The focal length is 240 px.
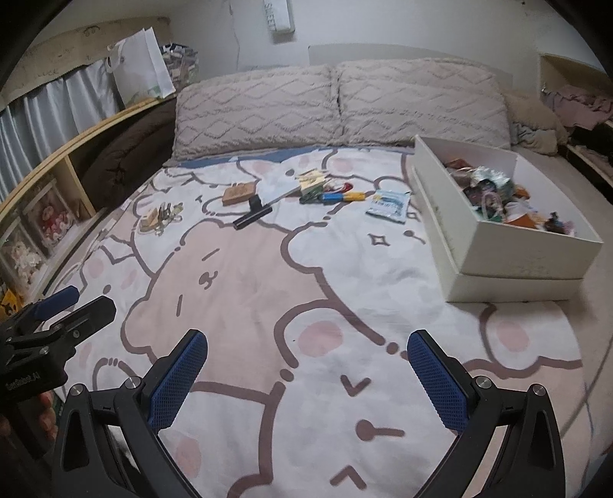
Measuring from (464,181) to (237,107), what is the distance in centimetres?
77.6

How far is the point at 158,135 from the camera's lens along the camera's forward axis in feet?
2.246

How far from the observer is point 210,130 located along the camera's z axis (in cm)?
72.0

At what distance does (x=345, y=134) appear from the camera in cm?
71.0

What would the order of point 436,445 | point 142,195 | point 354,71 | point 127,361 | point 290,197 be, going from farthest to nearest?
point 354,71
point 142,195
point 290,197
point 127,361
point 436,445

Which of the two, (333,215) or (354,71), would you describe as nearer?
(333,215)

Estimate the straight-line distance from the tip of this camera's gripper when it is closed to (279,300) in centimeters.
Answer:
15.7

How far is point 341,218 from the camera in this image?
0.378m

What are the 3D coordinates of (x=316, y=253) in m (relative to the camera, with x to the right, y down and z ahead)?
(0.010, -0.015, 0.330)

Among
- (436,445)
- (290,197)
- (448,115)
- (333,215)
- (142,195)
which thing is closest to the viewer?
(436,445)

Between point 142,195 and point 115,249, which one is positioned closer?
point 115,249

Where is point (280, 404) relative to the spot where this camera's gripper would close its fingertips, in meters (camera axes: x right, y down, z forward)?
(-0.028, 0.094, 0.061)

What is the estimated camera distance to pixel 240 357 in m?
0.230

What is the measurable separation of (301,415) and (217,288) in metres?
0.204

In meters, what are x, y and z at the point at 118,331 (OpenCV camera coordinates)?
(-0.288, 0.102, 0.261)

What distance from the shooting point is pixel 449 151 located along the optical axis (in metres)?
0.382

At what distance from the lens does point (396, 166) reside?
48.2 cm

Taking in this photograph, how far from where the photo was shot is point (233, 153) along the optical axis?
0.753 m

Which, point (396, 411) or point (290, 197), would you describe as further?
point (290, 197)

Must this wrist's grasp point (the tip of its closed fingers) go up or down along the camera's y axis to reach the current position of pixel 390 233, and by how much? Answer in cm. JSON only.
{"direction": "up", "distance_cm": 8.2}

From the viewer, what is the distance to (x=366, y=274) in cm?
29.1

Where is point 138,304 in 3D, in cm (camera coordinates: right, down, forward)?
(-26.8, 6.5, 29.8)

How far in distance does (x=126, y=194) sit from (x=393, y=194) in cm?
82.4

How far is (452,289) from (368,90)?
758mm

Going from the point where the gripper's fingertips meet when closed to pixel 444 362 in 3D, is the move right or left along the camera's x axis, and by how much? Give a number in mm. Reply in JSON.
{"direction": "right", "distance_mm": 53}

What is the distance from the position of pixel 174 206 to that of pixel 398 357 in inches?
22.79

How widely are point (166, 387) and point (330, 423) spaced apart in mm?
159
